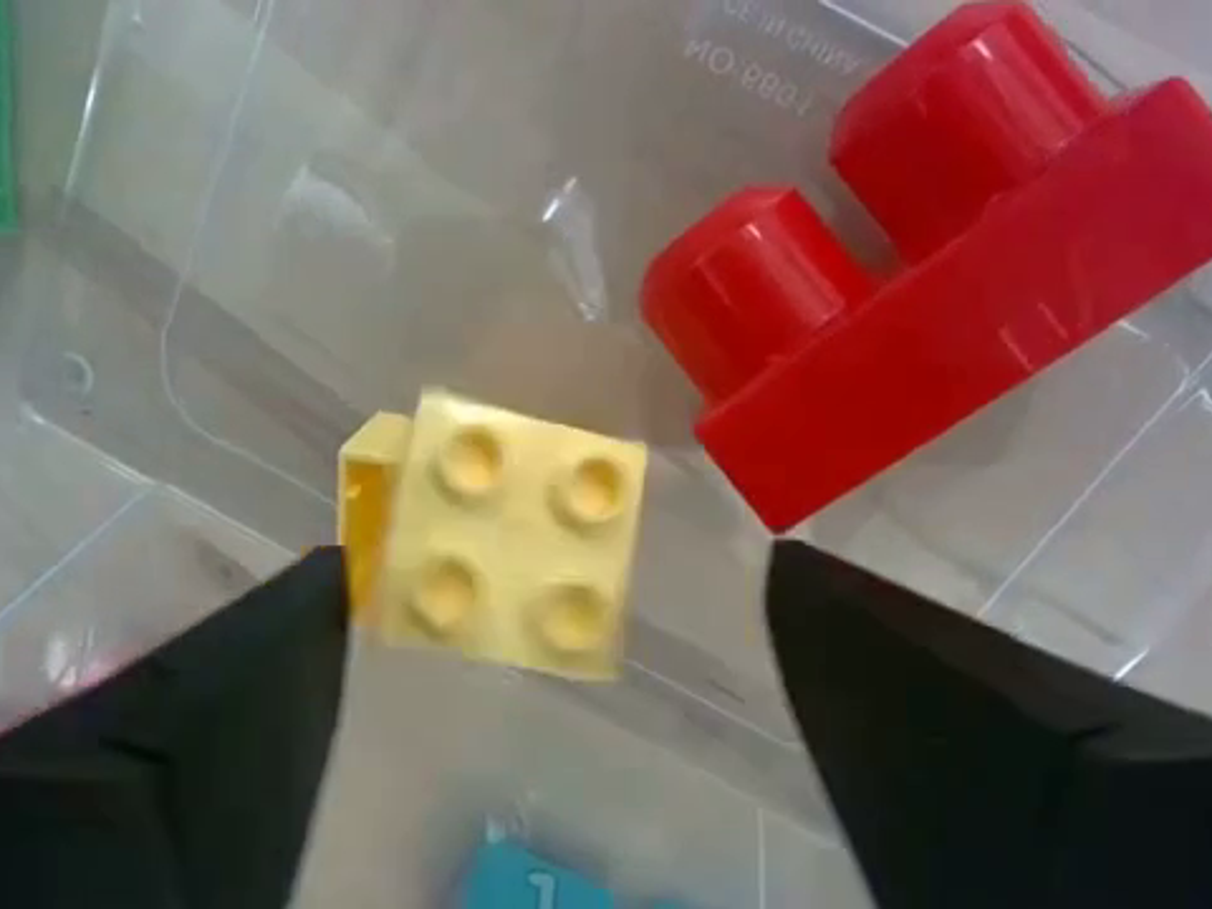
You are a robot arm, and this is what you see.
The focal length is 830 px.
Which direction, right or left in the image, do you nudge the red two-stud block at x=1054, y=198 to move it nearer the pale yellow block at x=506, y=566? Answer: Left
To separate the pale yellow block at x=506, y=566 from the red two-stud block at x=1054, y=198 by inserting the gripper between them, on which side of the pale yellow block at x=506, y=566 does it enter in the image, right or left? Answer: Right
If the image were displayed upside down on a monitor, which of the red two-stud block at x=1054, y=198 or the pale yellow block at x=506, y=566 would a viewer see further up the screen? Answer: The pale yellow block
